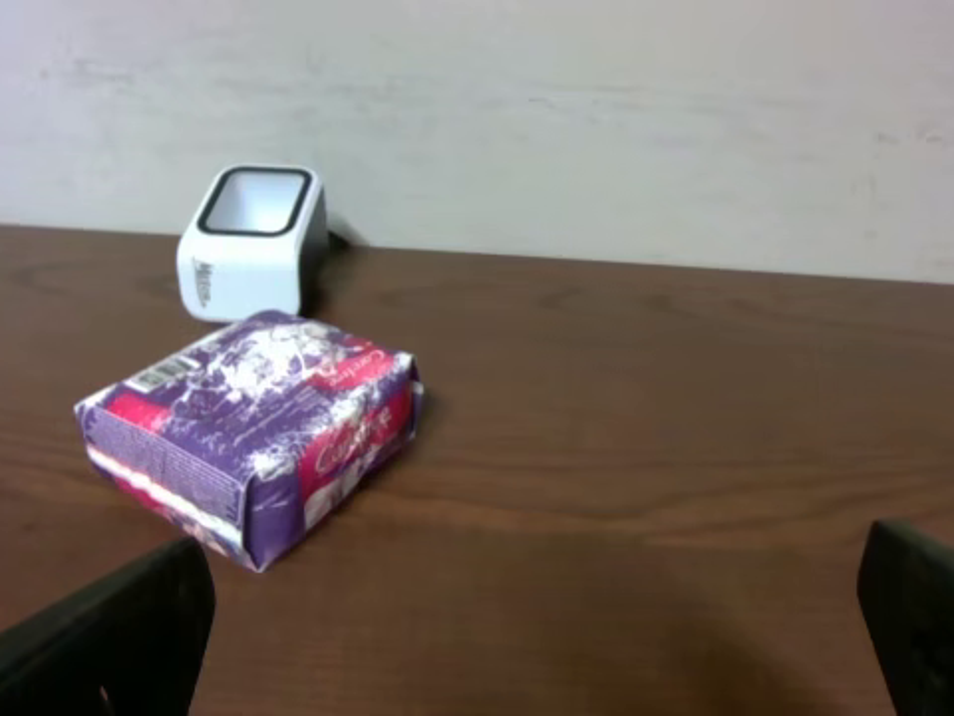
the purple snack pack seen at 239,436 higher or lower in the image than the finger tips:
higher
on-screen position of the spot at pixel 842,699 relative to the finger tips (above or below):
below
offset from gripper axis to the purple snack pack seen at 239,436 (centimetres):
13 left; 8 down
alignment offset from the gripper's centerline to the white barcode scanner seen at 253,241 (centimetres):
19 left; 4 down
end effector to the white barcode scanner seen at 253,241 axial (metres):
0.37
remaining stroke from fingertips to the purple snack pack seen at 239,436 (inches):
7
